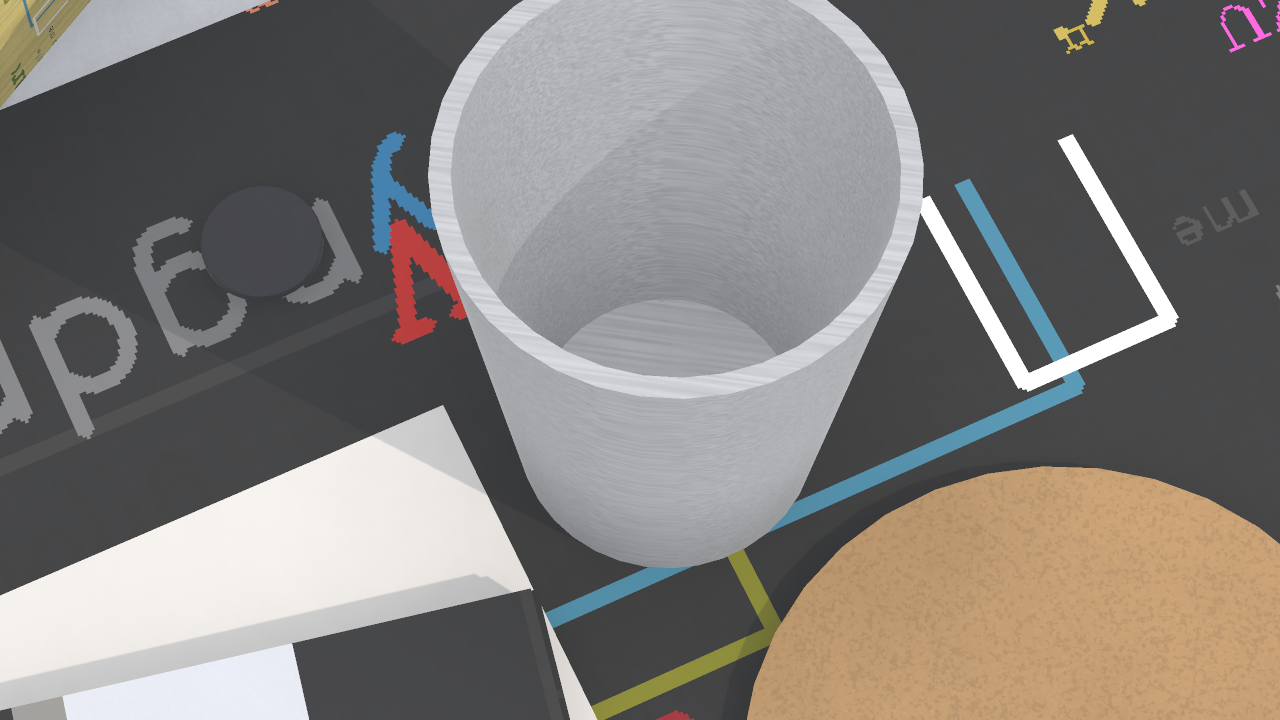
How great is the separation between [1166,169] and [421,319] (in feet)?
0.396

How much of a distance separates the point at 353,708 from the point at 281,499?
40mm

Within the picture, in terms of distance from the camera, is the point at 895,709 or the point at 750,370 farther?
the point at 895,709

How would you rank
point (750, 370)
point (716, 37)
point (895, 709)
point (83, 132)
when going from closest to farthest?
point (750, 370) → point (716, 37) → point (895, 709) → point (83, 132)

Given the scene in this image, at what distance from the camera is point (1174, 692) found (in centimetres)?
56.6

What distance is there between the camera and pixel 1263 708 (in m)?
0.565

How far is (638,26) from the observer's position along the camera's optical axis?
52.6cm

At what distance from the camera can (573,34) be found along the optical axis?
523mm

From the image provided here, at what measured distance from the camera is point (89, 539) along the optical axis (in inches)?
22.79

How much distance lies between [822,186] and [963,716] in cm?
8.4

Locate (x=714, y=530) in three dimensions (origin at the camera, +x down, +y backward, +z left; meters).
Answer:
(0.025, -0.560, -0.011)

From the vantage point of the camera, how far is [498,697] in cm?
55.9

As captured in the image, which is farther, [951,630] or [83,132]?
[83,132]

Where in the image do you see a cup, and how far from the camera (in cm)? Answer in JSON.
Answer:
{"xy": [673, 251], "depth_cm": 57.9}

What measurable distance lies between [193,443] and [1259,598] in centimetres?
16.4

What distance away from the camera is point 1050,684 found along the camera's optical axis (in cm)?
56.7

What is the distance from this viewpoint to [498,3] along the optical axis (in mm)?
616

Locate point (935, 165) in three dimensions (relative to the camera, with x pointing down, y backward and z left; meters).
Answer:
(-0.031, -0.605, -0.047)
